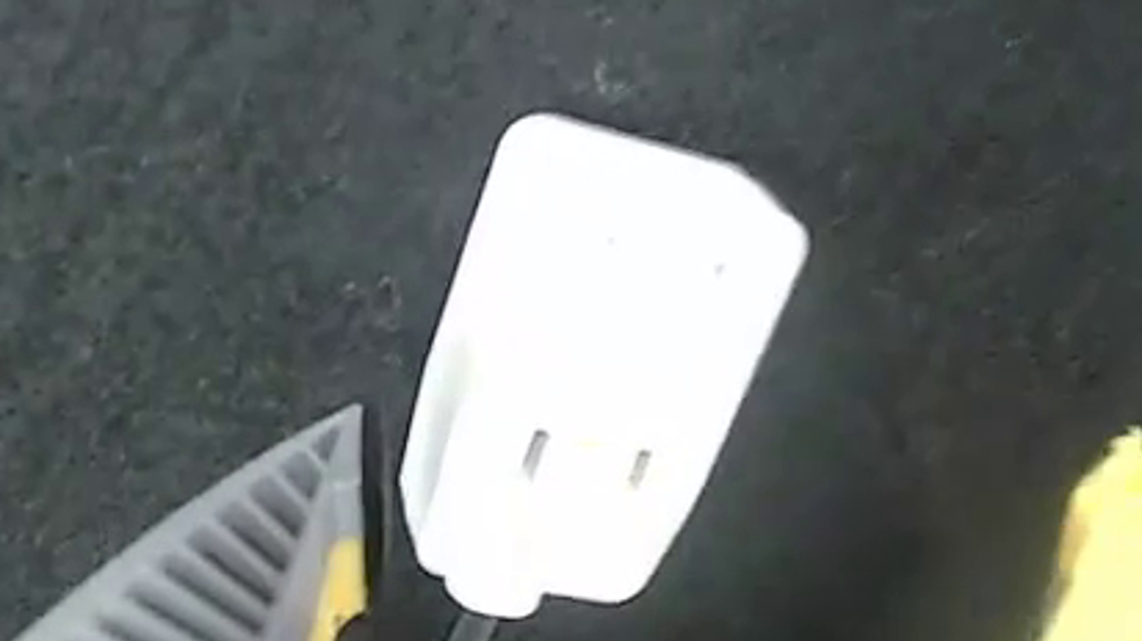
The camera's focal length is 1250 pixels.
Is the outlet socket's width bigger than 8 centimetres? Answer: No.
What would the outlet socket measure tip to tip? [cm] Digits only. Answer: 5.5
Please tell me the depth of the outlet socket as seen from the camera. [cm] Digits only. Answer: 12.6
